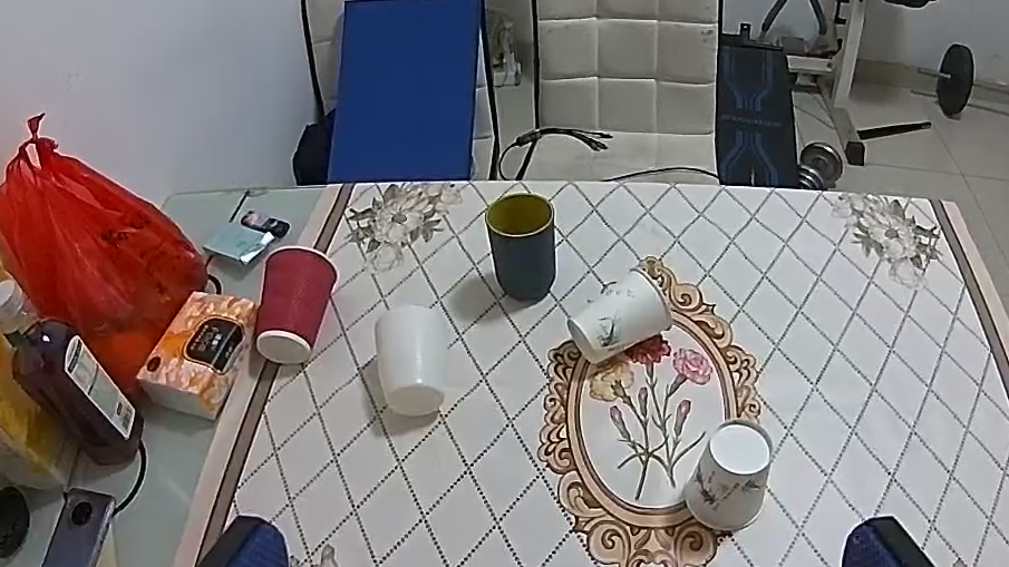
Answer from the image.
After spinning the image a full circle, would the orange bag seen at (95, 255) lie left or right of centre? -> left
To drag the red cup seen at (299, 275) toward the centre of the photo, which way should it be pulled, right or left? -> right
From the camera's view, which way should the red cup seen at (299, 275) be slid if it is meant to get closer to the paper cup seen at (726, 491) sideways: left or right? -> right
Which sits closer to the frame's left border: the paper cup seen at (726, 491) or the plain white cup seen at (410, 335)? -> the plain white cup
